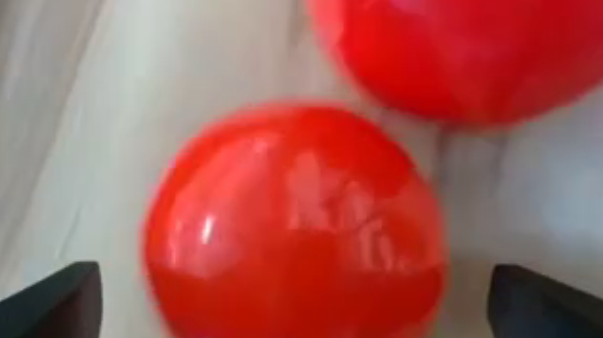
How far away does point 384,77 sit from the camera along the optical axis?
101 millimetres

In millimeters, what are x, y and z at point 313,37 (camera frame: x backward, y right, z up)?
(-138, 2, 29)

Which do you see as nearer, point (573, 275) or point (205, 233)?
point (205, 233)

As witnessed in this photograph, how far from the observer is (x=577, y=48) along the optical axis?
0.310 ft

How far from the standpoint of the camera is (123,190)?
14.2cm

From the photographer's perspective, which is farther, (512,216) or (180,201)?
(512,216)

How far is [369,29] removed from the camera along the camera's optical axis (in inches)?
3.72

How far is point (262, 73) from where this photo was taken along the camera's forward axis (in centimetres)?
13.9

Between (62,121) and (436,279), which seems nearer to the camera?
(436,279)

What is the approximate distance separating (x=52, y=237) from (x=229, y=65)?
0.195 feet

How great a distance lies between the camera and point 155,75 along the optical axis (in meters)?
0.14

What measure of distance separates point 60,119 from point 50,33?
22 millimetres

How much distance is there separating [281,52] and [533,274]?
2.74 inches

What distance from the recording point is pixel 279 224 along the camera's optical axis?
0.322ft

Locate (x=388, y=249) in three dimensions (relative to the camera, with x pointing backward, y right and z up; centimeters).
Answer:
(-10.2, 1.4, -1.3)

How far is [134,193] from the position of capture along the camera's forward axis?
0.14 metres

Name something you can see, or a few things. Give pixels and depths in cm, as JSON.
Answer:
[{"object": "red ball", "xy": [294, 251], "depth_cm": 9.8}]
